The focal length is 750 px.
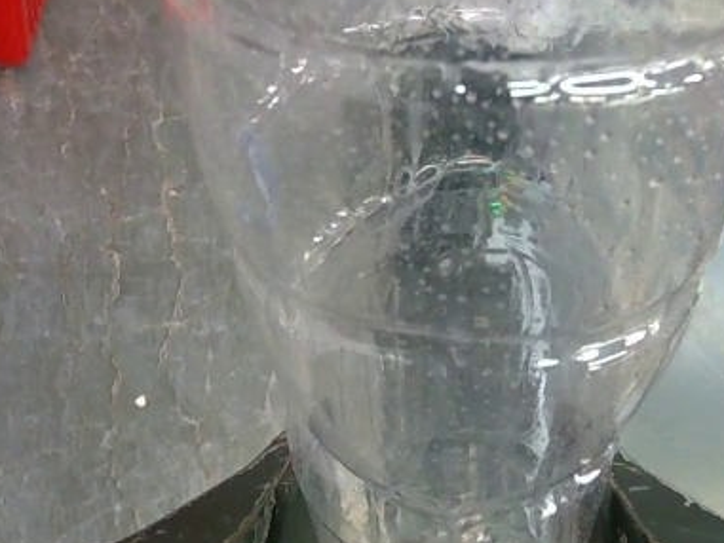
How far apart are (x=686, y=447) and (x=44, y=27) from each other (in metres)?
0.581

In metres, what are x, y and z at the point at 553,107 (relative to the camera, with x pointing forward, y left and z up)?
(0.078, -0.020, 0.017)

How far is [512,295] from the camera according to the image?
8.6 centimetres

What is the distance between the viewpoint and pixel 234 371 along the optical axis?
0.496 metres

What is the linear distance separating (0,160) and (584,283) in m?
0.530

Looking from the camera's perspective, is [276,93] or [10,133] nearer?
[276,93]

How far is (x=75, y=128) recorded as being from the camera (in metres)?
0.564

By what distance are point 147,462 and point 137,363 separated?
64 mm

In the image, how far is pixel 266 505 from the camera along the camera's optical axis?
0.314 feet

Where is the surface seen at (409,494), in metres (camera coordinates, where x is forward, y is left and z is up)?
(0.102, -0.007, -0.031)

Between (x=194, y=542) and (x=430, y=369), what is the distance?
33 millimetres

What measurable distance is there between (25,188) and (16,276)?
6.7 centimetres

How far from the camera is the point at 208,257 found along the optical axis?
534mm

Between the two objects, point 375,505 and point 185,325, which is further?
point 185,325

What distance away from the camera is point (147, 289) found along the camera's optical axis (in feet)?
1.680

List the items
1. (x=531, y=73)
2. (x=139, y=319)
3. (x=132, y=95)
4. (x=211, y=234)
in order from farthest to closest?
(x=132, y=95), (x=211, y=234), (x=139, y=319), (x=531, y=73)

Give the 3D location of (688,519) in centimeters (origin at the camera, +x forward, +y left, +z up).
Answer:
(8.6, -4.1, -3.1)

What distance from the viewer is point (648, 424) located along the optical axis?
538 millimetres

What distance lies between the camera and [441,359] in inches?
3.54

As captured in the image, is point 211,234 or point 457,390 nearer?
point 457,390

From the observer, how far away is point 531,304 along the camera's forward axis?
0.284 feet

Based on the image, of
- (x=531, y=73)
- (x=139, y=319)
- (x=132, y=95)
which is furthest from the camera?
(x=132, y=95)
